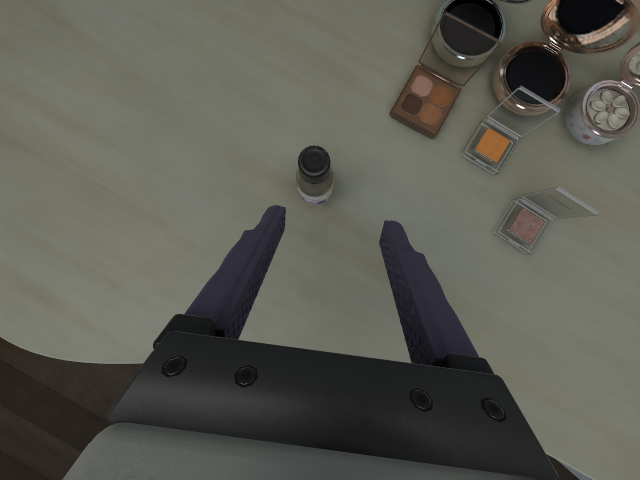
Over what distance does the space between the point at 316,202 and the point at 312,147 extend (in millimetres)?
69

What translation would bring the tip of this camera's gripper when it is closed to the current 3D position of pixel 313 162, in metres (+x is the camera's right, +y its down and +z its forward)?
(-0.013, -0.043, 0.009)

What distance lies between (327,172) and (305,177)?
16mm

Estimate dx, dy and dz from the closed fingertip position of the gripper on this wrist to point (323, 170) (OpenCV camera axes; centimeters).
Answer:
(-0.6, -3.8, 0.8)

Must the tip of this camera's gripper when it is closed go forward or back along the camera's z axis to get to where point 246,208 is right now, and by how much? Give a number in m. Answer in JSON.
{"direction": "forward", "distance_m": 0.091}

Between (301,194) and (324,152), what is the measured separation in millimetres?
60

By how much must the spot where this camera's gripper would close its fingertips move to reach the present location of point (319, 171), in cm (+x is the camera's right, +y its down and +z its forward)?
(-0.9, -3.7, 0.8)

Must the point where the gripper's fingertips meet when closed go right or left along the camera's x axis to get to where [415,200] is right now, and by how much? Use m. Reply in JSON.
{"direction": "right", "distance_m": 0.088}

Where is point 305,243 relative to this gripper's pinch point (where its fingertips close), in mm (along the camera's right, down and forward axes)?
(-23, 13, 89)

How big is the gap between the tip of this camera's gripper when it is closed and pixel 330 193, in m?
0.079

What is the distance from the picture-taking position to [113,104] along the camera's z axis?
0.263 meters

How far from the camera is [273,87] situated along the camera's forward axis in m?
0.265

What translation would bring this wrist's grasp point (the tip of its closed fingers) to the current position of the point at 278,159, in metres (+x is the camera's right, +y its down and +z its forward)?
(-0.051, -0.072, 0.093)

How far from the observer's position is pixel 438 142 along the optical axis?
263 mm

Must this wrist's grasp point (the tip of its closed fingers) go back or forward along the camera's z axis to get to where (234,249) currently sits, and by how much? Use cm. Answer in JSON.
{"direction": "back", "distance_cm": 5.5}

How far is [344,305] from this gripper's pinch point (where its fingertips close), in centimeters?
11.5

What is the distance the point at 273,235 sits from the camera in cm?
13.4

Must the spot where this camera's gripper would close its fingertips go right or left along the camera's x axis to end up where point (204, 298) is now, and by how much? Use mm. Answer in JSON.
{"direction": "left", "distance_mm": 47}

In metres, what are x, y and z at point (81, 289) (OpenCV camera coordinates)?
(-0.234, 0.049, 0.253)

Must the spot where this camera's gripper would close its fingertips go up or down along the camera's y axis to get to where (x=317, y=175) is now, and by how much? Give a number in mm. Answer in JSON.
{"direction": "up", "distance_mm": 34}
